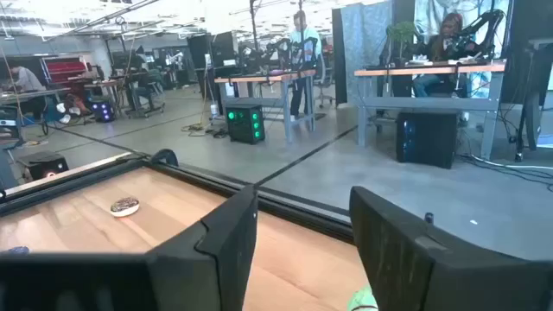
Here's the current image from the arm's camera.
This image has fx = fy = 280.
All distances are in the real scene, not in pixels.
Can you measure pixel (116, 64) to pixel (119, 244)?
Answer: Straight-line distance, pixel (116, 64) to pixel (119, 244): 540 centimeters.
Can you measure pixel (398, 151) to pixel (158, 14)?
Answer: Straight-line distance, pixel (398, 151) to pixel (158, 14): 438 centimeters.
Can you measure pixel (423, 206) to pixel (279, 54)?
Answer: Straight-line distance, pixel (423, 206) to pixel (279, 54): 260 centimeters.
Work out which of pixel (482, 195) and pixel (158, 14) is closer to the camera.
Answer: Of pixel (482, 195) and pixel (158, 14), the lower depth value goes to pixel (482, 195).
